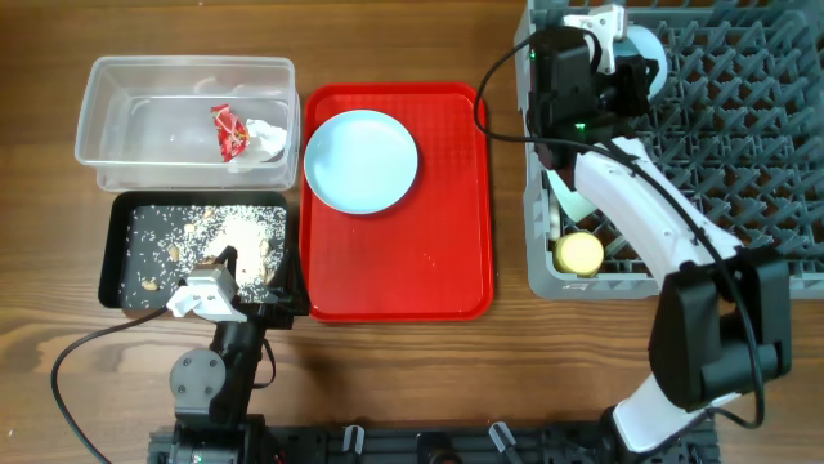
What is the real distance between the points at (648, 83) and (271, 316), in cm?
55.0
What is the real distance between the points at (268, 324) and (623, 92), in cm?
50.7
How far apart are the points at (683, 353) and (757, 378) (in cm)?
7.2
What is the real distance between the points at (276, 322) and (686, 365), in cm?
44.7
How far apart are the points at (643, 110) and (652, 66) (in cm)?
10.3
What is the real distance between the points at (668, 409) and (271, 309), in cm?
43.0
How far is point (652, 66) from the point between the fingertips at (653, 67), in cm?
1.1
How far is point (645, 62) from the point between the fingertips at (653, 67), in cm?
2.7
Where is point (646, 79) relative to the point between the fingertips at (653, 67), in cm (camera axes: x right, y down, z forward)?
-1.5, 1.9, -1.6
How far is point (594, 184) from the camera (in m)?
0.58
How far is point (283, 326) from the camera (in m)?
0.71
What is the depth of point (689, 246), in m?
0.47
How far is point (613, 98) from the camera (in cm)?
69.4
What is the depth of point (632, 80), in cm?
67.9
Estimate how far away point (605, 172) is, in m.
0.56
